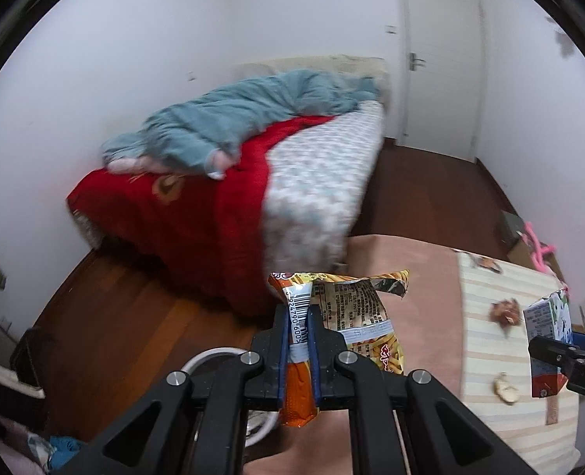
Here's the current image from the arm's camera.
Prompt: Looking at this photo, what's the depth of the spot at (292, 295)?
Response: About 11.8 centimeters from the camera.

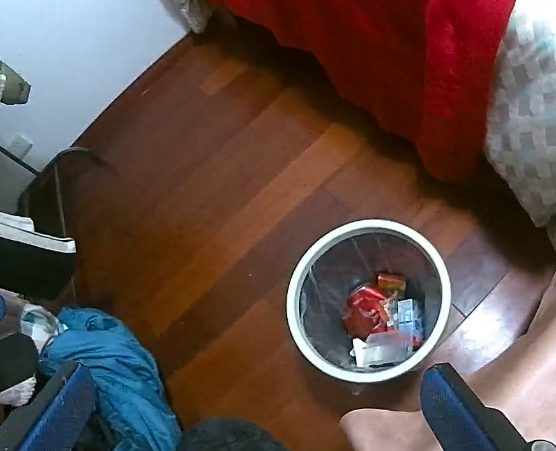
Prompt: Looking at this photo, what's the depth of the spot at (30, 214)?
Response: About 128.8 centimeters from the camera.

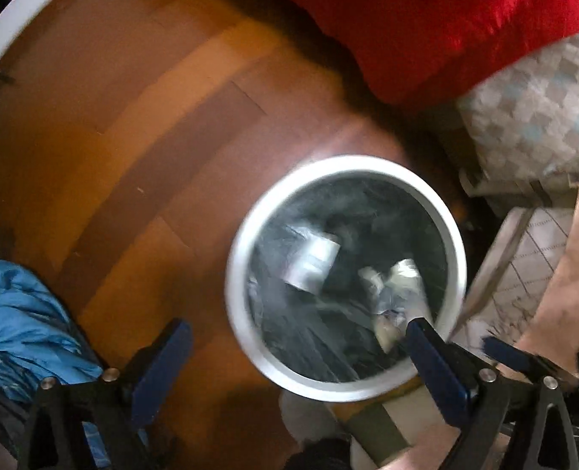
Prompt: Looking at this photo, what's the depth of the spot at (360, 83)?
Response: About 48.5 centimeters from the camera.

